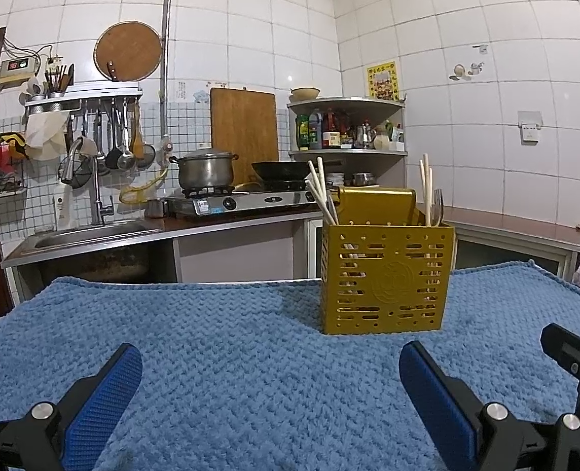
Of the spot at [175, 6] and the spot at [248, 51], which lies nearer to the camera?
The spot at [175, 6].
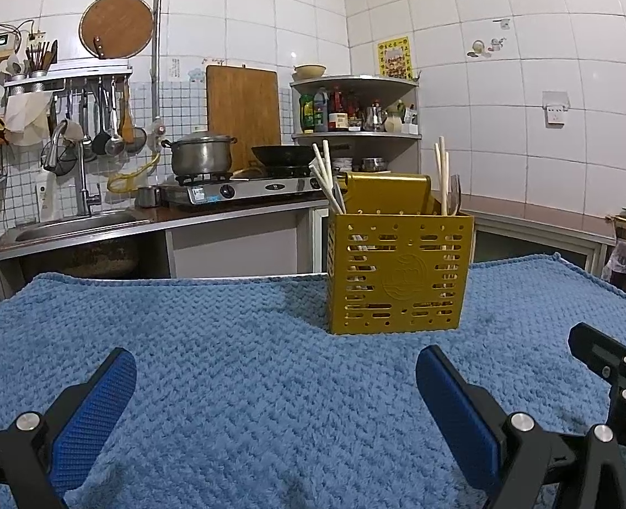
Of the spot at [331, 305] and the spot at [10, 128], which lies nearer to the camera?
The spot at [331, 305].
